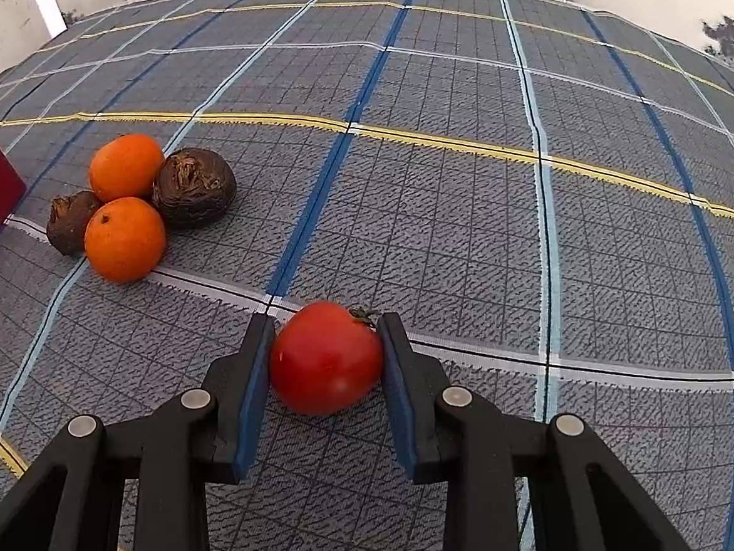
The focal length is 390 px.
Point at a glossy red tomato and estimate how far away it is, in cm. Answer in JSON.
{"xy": [325, 357], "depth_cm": 9.7}
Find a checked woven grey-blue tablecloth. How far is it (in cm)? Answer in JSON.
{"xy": [453, 209], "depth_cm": 15.9}
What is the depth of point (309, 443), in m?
0.10
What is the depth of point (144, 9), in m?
0.48
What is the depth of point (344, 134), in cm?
19.9
